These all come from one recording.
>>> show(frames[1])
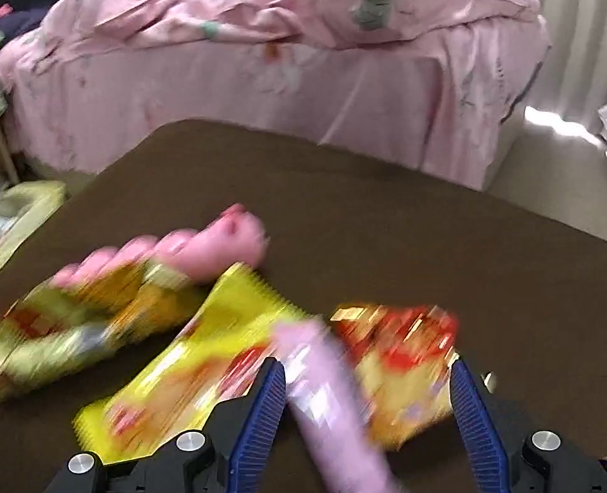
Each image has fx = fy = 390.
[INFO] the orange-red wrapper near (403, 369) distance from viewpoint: 6.4in
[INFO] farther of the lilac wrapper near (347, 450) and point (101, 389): point (101, 389)
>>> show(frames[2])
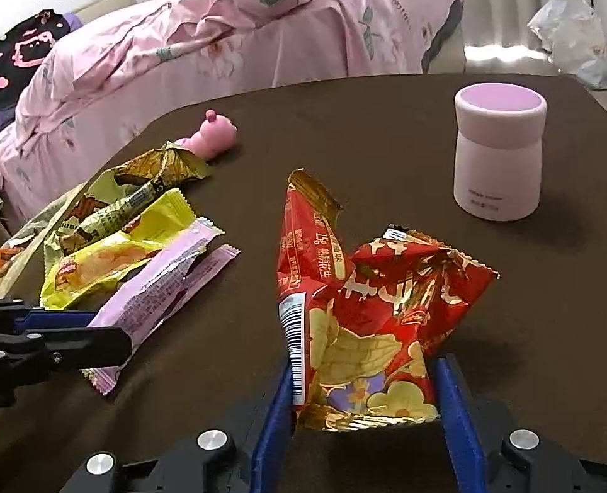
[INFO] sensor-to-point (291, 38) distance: 19.3in
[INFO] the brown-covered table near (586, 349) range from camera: 4.9in
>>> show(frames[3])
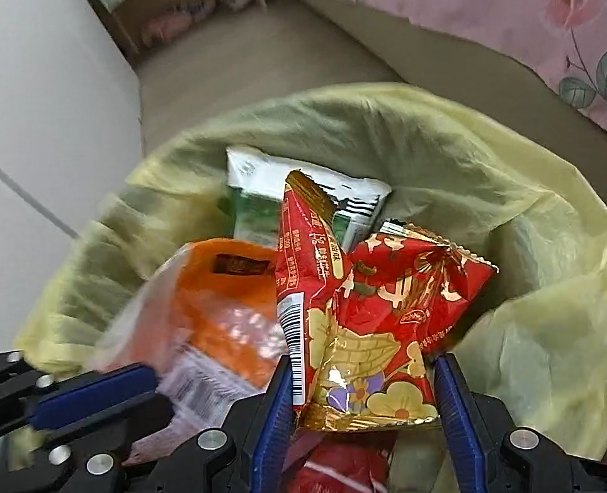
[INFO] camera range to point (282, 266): 5.0in
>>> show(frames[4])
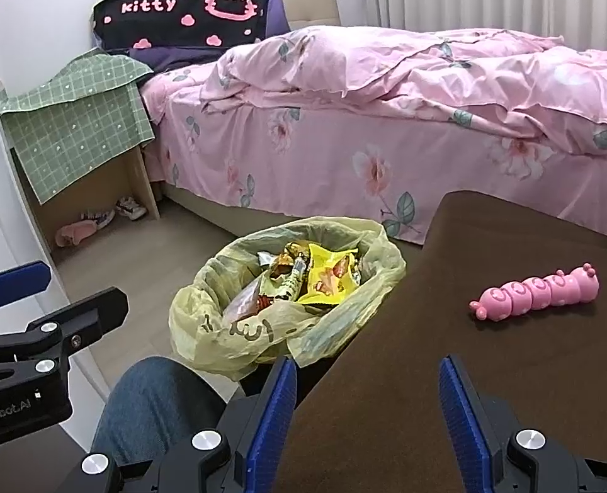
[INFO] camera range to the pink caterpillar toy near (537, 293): 12.2in
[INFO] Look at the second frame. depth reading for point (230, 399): 6.1in
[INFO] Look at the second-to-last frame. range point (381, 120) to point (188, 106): 44.2in
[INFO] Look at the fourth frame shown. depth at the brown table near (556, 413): 9.0in
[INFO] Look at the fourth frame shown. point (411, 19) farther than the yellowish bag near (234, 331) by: 77.1in
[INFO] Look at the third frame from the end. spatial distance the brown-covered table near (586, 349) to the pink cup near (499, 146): 4.1in
